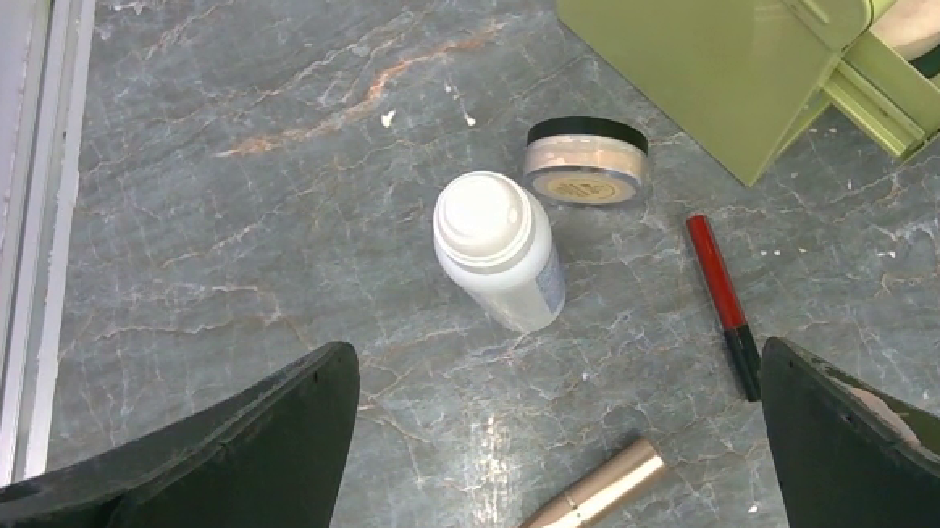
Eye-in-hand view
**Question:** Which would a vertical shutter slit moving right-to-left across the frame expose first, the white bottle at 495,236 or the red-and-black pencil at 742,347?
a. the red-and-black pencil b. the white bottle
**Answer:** a

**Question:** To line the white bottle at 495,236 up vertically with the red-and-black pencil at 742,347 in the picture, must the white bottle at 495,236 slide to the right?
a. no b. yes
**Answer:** b

